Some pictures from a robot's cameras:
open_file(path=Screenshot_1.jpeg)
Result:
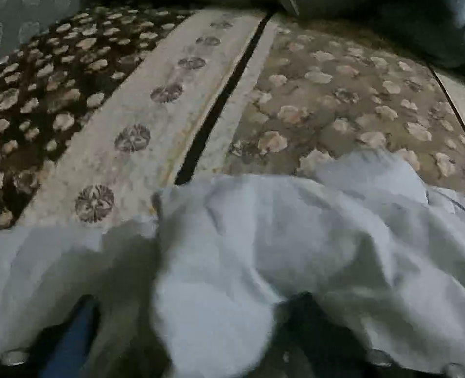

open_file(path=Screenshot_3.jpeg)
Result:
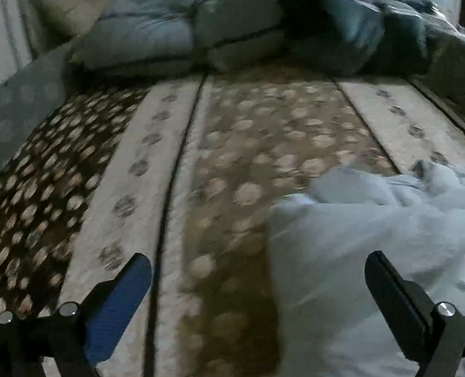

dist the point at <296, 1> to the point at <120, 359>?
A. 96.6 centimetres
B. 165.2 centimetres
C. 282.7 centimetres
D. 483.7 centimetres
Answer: A
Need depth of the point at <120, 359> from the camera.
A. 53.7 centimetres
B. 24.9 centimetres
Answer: B
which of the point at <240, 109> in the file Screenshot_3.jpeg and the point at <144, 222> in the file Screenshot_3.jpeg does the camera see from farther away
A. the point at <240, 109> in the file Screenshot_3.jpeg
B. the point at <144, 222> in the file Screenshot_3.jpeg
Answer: A
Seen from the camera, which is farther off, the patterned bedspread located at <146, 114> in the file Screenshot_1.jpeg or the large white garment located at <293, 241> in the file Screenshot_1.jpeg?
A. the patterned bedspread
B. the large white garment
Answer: A
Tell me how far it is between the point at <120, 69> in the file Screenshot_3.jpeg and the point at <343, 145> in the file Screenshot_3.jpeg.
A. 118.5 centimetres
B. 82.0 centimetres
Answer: B
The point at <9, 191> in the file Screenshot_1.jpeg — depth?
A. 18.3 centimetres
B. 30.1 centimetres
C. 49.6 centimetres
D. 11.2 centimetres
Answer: B
